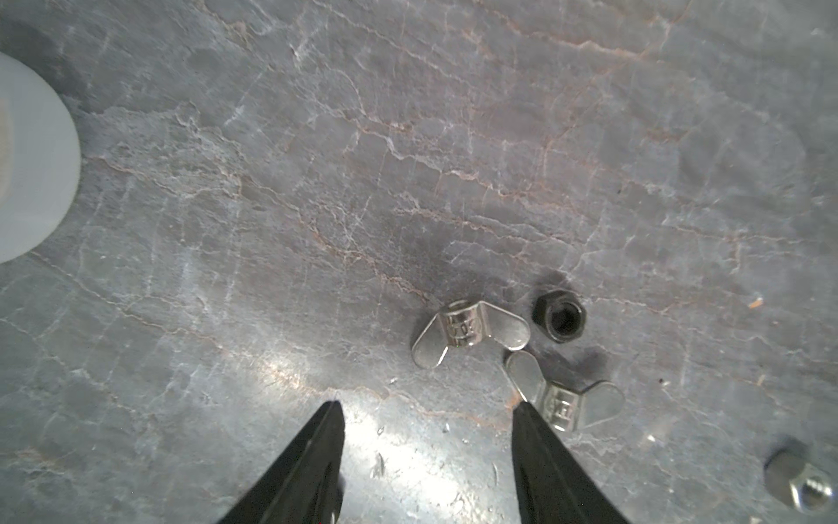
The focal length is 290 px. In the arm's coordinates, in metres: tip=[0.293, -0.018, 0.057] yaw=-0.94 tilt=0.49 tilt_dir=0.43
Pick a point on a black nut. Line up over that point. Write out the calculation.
Black nut: at (560, 313)
Where the gripper would land: (410, 365)
Offset right in the picture ≈ 0.073 m
Offset up in the picture ≈ 0.024 m
Picture right, in the arm's axes = (cos(yaw), sin(yaw)) = (cos(-0.94), sin(-0.94)) = (0.590, -0.808)
Picture up, in the arm's axes = (-sin(yaw), cos(yaw)) = (0.808, 0.590)
Move = offset right × picture right + offset up × picture up = 0.073 × (0.590, -0.808) + 0.024 × (0.808, 0.590) = (0.062, -0.045) m
New position = tip + move = (0.293, -0.018) + (0.062, -0.045) = (0.355, -0.063) m
Distance to move = √(0.062² + (-0.045)²) = 0.077 m
Lined up already (within 0.02 m)? 0.077 ≥ 0.02, so no
